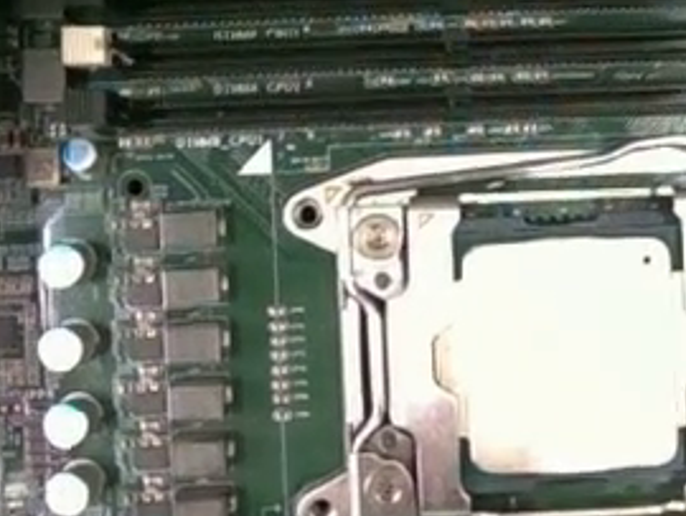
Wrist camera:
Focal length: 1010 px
| the closed cpu cover located at (562, 191) z-depth | 18.4 cm |
| distance from camera to the surface at (13, 451) | 19.2 cm |
| depth reading for the surface at (392, 219) | 18.3 cm |
| sensor-to-surface at (275, 105) distance | 18.7 cm |
| the surface at (499, 509) distance from lens | 18.8 cm |
